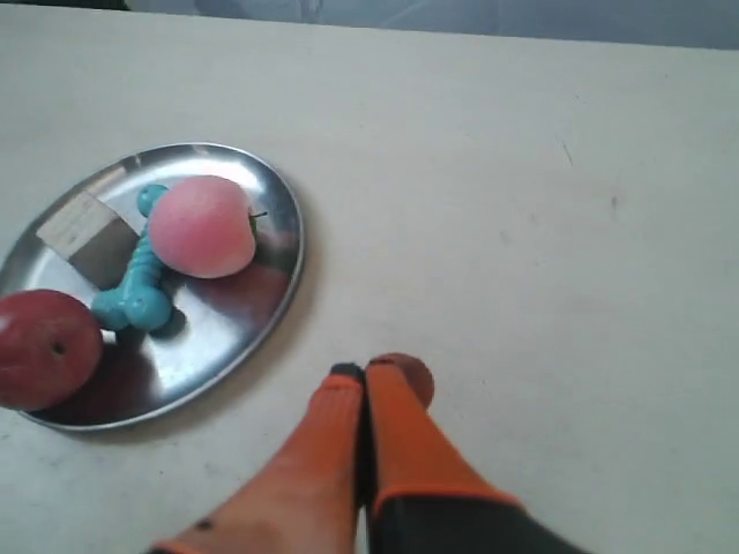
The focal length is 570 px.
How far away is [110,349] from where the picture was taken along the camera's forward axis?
1.394 ft

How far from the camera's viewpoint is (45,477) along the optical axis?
37.9cm

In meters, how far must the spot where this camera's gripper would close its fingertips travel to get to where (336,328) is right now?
0.285

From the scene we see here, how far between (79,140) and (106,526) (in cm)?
38.5

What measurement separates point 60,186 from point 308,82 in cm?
25.7

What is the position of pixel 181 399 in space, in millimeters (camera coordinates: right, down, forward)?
(-123, 96, 378)

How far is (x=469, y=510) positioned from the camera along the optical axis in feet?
0.222

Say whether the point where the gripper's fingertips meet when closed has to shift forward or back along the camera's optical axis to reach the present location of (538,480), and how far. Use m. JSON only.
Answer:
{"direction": "forward", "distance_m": 0.204}

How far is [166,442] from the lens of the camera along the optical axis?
378mm

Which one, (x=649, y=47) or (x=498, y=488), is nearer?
(x=498, y=488)

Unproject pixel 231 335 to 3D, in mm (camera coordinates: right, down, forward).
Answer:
(-99, 59, 415)

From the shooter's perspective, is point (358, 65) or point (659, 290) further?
point (358, 65)

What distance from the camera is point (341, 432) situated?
0.288ft

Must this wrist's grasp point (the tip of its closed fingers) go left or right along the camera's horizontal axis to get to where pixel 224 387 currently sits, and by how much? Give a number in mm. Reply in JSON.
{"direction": "left", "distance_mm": 98}

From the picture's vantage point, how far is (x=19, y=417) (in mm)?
408

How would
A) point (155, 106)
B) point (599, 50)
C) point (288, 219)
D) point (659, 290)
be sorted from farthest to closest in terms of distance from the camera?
point (155, 106), point (599, 50), point (288, 219), point (659, 290)

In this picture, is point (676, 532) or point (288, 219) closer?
point (676, 532)

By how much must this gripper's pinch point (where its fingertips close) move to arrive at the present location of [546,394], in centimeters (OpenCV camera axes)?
(11.0, 5.4, 23.0)

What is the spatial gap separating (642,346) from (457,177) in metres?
0.188

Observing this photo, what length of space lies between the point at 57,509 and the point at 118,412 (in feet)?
0.219

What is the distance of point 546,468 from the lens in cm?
32.7

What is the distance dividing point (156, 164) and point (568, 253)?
36.8cm

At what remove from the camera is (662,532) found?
299 mm

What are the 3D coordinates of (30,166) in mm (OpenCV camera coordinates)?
(-334, -87, 569)

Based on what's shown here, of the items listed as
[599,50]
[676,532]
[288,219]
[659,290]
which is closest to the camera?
[676,532]

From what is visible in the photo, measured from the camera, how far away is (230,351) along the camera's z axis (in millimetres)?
405

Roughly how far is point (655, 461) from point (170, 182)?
0.432 m
